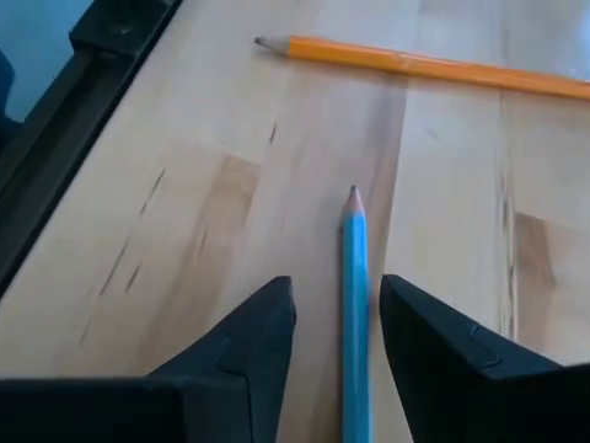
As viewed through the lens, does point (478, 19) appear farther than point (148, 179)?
Yes

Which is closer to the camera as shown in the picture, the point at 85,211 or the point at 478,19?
the point at 85,211

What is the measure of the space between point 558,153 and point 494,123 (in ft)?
0.080

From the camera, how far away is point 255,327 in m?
0.074

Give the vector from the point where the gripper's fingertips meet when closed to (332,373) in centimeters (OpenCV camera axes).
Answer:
(-0.2, 2.0, -0.8)

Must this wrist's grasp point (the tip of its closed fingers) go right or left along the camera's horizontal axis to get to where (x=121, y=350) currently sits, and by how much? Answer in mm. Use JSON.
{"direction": "left", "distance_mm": 56}

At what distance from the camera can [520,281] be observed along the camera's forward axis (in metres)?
0.121

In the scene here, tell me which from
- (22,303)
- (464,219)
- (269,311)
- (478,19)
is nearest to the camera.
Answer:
(269,311)

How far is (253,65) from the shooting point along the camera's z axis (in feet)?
0.480

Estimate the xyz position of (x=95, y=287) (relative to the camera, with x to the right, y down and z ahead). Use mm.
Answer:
(-54, 18, 108)

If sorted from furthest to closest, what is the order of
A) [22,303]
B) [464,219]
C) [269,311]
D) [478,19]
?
[478,19] → [464,219] → [22,303] → [269,311]

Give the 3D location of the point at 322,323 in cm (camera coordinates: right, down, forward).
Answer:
(0.7, 2.7, 10.6)

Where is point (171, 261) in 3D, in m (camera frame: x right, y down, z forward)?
(-0.034, 0.011, 0.112)

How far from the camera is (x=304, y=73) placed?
14.7cm

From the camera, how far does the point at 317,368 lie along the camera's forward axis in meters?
0.101

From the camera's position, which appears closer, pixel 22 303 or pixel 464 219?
pixel 22 303

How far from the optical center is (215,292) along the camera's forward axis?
10.9 centimetres

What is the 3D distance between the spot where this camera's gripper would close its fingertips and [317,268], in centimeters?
0.9

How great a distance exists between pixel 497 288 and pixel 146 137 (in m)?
0.119

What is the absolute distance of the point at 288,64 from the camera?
148mm

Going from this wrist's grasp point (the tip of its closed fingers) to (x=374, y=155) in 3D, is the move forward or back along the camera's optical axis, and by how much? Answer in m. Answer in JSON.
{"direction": "forward", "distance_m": 0.026}

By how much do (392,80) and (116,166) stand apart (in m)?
0.102

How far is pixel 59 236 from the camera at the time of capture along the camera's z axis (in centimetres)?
11.5

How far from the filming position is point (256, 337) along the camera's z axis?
7.1 centimetres

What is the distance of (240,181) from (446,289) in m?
0.070

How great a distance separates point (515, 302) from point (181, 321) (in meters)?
0.095

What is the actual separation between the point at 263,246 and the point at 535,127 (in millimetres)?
110
